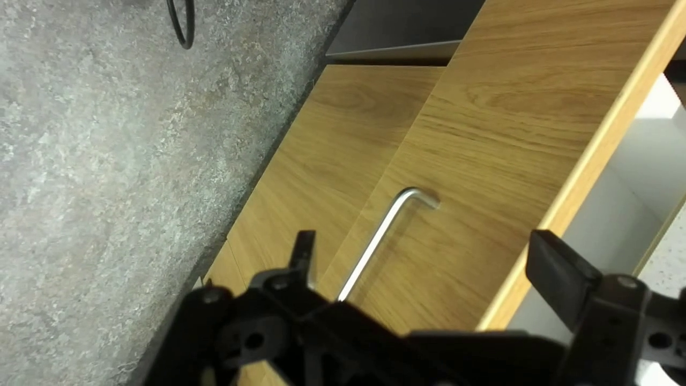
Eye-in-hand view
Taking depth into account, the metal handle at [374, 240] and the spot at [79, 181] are eight hundred thirty-one millimetres apart.
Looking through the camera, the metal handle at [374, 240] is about two hundred fifty-seven millimetres away.
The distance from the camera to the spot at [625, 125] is two hundred three millimetres.
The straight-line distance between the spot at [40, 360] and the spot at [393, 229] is one thousand thirty-five millimetres.
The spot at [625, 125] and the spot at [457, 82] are one hundred twenty-six millimetres apart.
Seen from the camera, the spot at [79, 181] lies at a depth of eight hundred forty-three millimetres.
